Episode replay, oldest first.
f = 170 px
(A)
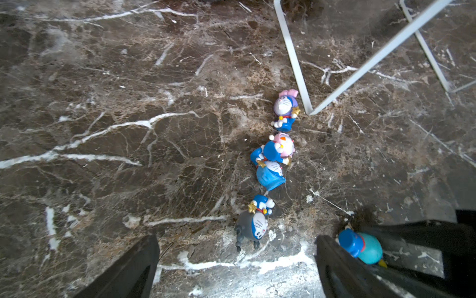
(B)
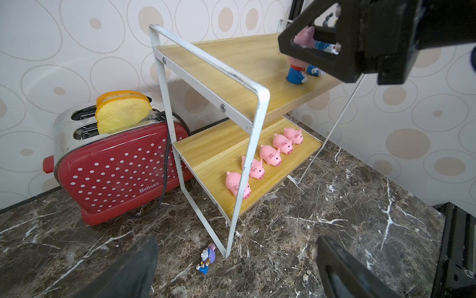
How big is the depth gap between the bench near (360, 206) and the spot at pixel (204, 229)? 3.4in
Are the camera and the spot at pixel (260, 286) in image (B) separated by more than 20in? no
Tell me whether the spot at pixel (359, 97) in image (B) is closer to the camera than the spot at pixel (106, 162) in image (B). no
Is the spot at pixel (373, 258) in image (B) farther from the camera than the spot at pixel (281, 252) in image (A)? yes
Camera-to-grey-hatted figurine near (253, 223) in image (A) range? 6.4in
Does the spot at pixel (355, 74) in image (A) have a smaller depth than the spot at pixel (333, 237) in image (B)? yes
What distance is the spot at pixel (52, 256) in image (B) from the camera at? 13.2in
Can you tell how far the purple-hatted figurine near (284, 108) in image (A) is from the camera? 8.2in
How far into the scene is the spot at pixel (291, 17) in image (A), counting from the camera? 11.3in
